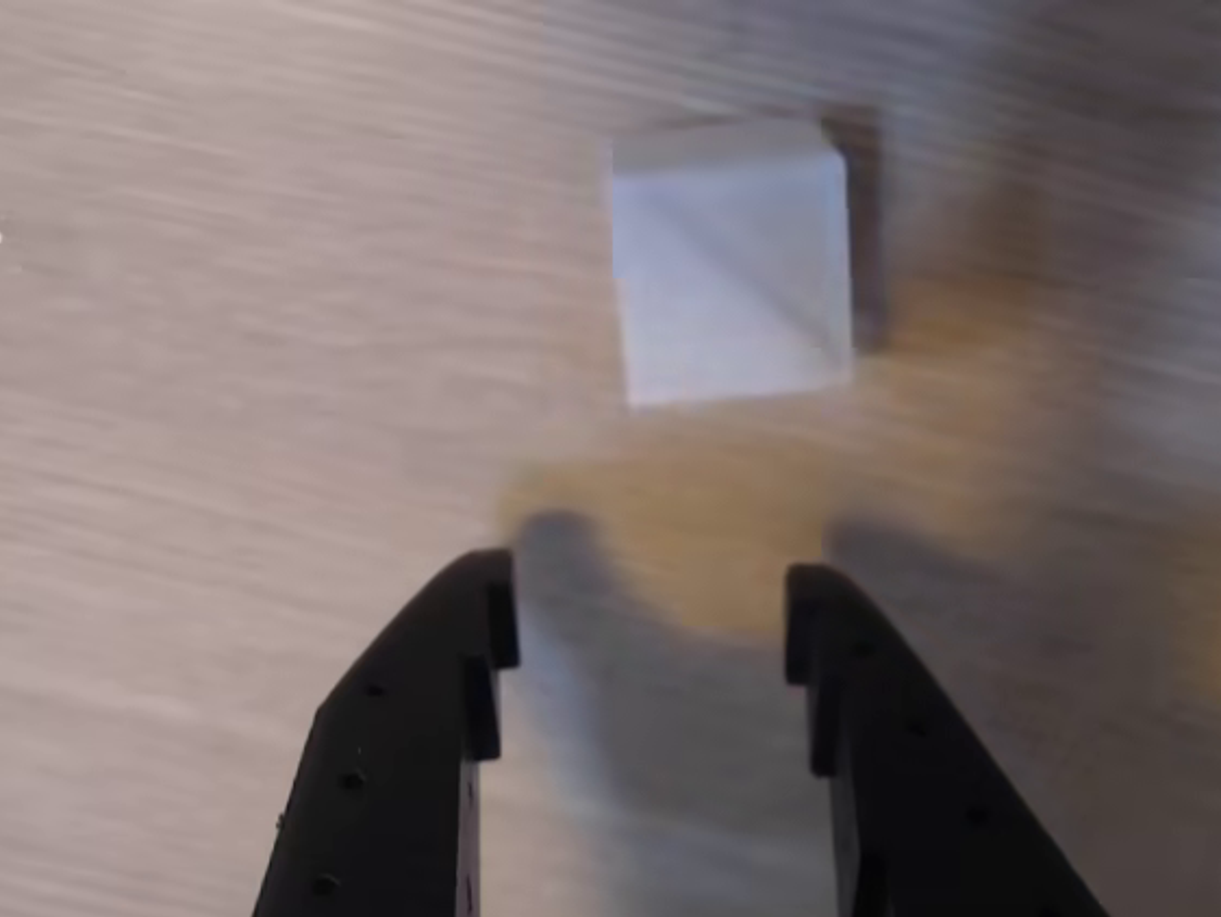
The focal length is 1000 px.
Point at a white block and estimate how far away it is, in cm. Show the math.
Location: (733, 270)
Endpoints: (616, 270), (847, 250)
Size in pixels = √((847 - 616)² + (270 - 250)²) = 232 px
Real size ≈ 2.6 cm
Distance from the camera = focal length · real size / size in pixels = 1000 · 2.6 / 232 = 11.2 cm
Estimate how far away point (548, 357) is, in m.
0.128
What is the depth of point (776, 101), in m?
0.118
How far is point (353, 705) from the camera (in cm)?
9.7
